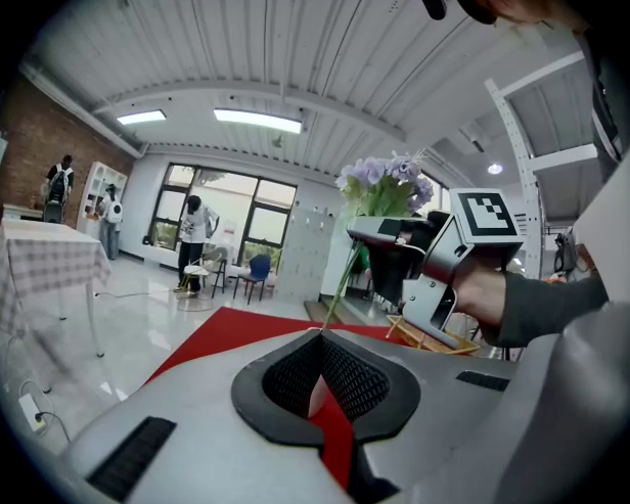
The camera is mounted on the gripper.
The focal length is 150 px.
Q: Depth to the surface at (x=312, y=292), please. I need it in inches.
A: Roughly 115.7 inches from the viewpoint.
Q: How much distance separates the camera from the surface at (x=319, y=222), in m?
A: 3.001 metres or so.
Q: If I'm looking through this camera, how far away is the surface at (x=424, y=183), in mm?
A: The surface at (x=424, y=183) sits about 179 millimetres away.
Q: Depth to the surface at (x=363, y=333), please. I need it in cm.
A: Its depth is about 46.0 centimetres.
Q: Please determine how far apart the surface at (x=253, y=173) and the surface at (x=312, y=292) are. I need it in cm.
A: approx 305.9 centimetres
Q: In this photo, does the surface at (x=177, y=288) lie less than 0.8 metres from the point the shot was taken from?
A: No
